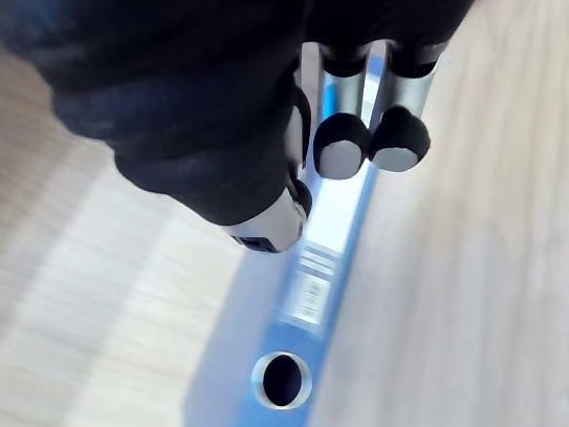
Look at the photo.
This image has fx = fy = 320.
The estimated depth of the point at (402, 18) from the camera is seven centimetres.
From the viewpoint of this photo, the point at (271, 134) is six centimetres away.
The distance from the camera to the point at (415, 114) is thirteen centimetres.
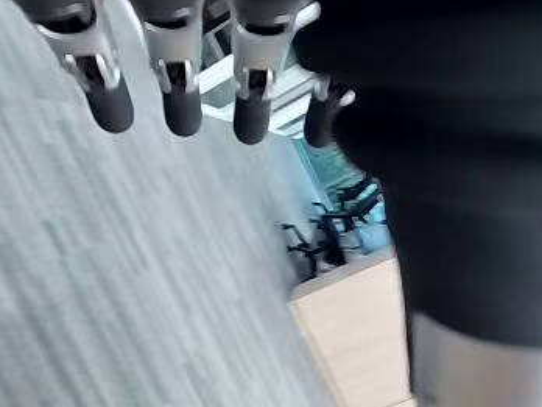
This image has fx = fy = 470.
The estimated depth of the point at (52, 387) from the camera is eighty-nine centimetres.
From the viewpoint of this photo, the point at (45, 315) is ninety-seven centimetres away.
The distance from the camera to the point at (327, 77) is seven centimetres.
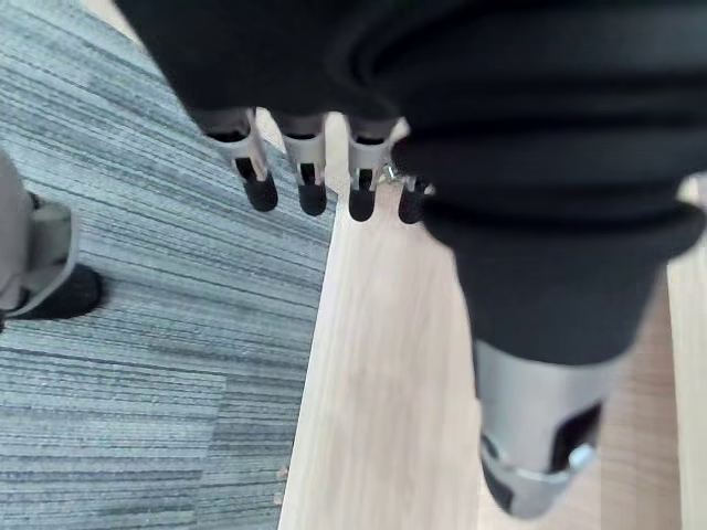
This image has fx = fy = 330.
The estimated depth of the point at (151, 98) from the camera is forty-five centimetres.
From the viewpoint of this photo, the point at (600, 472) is forty-five centimetres away.
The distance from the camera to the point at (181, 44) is five centimetres.
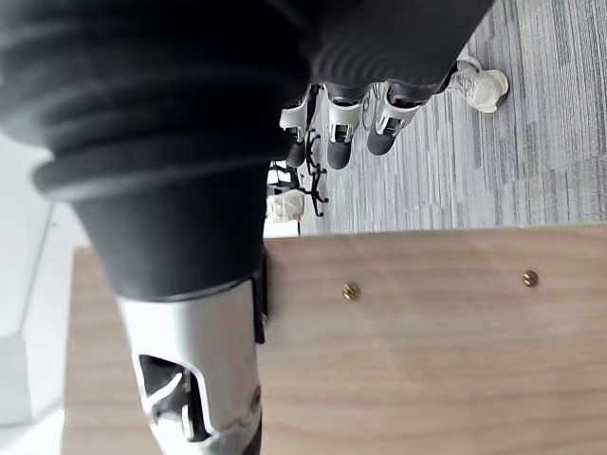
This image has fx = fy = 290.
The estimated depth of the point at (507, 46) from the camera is seventy-eight centimetres.
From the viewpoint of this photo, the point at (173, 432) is seven centimetres away.
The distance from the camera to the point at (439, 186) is one hundred ten centimetres.
